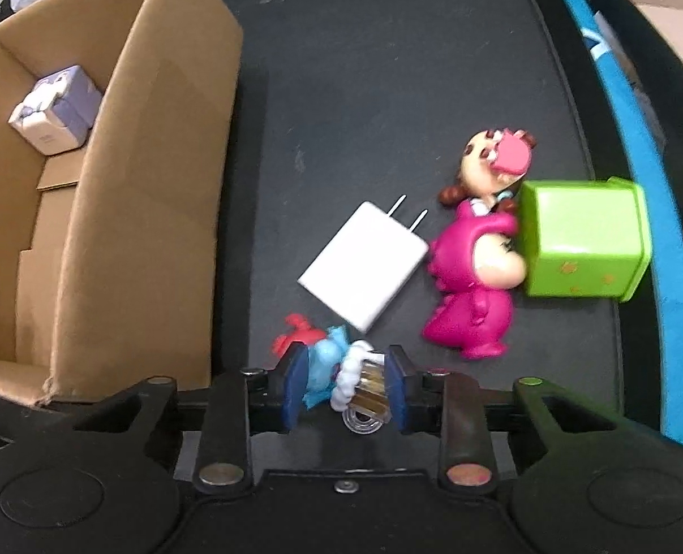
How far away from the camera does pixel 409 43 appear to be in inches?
8.85

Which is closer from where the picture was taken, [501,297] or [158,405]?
[158,405]

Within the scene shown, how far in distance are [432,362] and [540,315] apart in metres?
0.057

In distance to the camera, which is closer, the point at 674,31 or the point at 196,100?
the point at 196,100

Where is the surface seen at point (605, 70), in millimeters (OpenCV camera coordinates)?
(168, -129, 206)

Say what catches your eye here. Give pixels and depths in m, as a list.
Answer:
- small lilac box (53, 107): 0.194 m
- pink doll (469, 275): 0.165 m
- blue strip (634, 115): 0.199 m
- black tray (391, 48): 0.226 m
- white plug charger (363, 269): 0.180 m
- green cube (584, 241): 0.145 m

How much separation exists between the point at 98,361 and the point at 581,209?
0.182 meters

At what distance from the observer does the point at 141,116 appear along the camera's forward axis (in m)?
0.131

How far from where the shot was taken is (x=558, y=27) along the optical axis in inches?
7.90

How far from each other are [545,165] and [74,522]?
0.233 m

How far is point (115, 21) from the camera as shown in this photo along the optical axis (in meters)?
0.180

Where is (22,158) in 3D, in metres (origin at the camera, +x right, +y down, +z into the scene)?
(-0.215, -0.076, 0.214)

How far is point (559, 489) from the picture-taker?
0.050 meters

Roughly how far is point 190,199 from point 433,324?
0.388ft

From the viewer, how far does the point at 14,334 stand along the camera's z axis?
0.209m

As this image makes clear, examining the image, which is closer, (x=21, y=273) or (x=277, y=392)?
(x=277, y=392)

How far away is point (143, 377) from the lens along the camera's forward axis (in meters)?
0.133

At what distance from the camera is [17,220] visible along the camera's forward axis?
21.5cm
